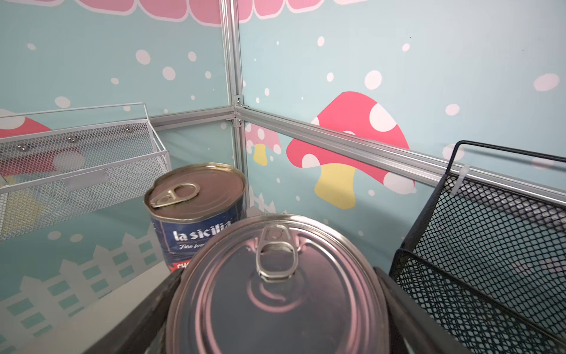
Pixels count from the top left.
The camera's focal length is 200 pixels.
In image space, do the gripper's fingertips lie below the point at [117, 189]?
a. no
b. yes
b
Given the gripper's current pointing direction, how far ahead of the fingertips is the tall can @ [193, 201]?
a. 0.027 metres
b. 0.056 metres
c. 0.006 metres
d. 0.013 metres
b
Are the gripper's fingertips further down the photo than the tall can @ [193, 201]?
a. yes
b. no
a
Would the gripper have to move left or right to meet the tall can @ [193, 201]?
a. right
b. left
b
